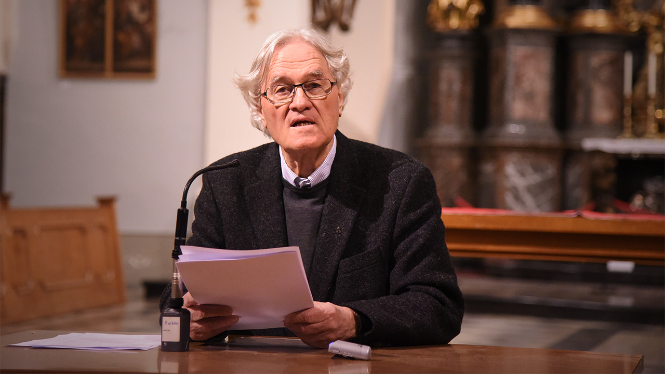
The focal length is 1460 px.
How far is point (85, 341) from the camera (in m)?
3.539
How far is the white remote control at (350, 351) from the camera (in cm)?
320.2
